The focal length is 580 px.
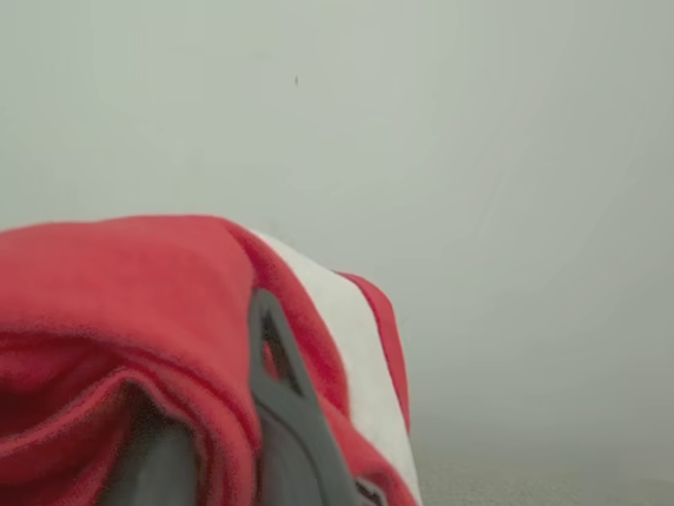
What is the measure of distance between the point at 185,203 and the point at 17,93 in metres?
0.21

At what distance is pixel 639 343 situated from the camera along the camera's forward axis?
604mm

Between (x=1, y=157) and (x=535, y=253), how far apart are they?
0.58 metres

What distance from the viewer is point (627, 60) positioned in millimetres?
608

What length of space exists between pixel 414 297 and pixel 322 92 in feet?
0.80

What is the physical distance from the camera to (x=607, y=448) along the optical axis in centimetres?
62.8

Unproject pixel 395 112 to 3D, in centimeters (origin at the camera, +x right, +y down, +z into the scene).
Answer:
(5.5, -14.2, 60.4)

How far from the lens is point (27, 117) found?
0.57 m

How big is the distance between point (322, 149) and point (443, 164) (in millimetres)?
127

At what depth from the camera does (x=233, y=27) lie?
1.844ft

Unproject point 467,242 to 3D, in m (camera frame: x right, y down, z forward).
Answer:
(0.135, -0.011, 0.649)

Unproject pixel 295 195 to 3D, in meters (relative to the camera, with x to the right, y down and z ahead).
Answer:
(-0.048, -0.062, 0.622)

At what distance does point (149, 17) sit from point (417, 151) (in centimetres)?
30.3

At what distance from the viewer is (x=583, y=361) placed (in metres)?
0.61

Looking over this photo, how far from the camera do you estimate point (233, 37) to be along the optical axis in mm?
565

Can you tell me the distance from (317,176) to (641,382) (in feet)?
1.26

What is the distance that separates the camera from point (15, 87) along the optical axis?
557mm

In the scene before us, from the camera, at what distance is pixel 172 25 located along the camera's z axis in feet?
1.82
